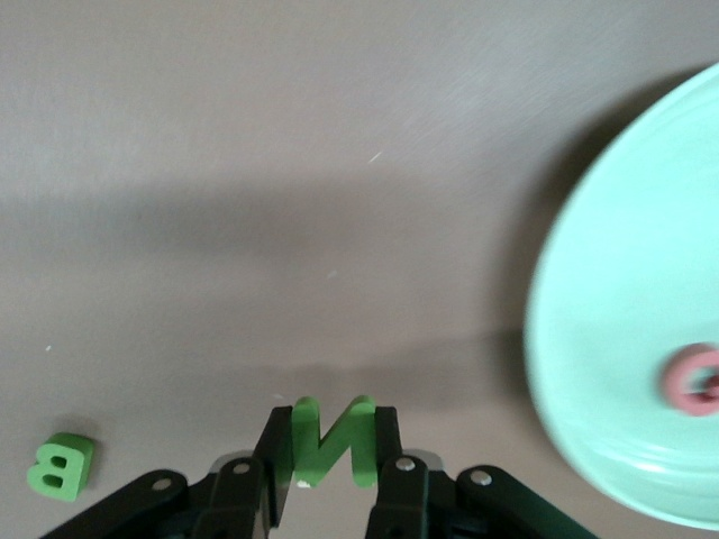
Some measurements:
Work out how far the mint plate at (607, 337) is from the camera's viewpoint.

Looks like 0.187 metres.

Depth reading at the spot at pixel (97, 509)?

Approximately 0.099 metres.

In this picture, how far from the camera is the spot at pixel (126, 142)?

0.176 metres.

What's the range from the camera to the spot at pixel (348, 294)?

Its depth is about 0.190 metres.

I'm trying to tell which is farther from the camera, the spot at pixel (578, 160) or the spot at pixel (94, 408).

The spot at pixel (94, 408) lies farther out.

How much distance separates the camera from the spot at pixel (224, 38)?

It's 0.166 metres away.

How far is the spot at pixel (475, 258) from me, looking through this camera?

About 0.185 metres from the camera.

